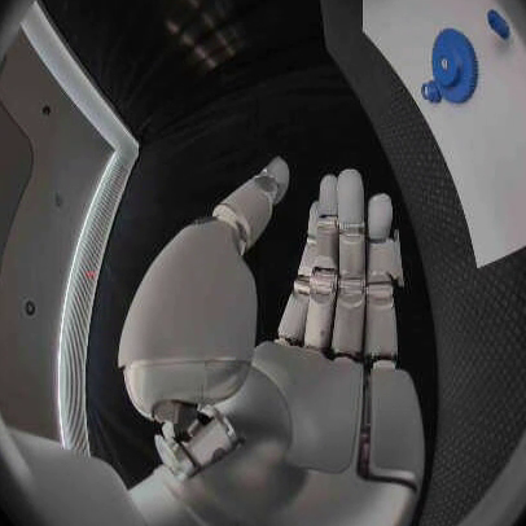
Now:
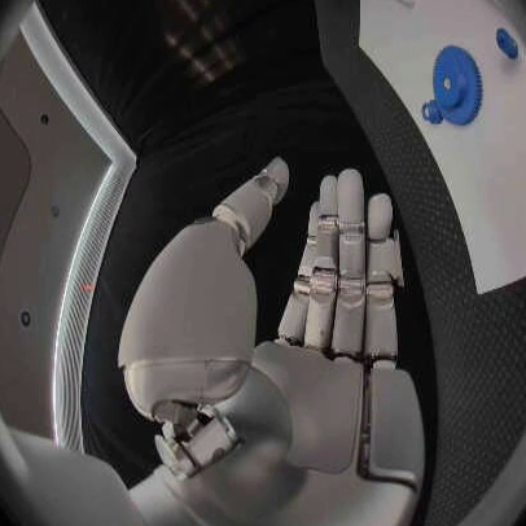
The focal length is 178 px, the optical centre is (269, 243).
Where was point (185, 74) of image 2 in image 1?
[187, 61]
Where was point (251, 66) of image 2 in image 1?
[254, 52]
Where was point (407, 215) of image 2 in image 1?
[408, 195]
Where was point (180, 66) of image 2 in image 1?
[181, 53]
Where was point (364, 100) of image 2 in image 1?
[367, 83]
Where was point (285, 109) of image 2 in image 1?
[288, 95]
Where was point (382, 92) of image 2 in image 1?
[384, 75]
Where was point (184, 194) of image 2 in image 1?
[187, 180]
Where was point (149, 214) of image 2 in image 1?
[152, 201]
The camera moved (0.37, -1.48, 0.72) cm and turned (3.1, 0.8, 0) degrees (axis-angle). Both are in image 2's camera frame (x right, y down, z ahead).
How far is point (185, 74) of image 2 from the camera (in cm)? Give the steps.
Same point in image 1: (187, 61)
Lens distortion: too large to triangulate
Depth ≈ 89.8 cm
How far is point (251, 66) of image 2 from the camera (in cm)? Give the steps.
Same point in image 1: (254, 52)
Lens distortion: too large to triangulate
Depth ≈ 95.8 cm
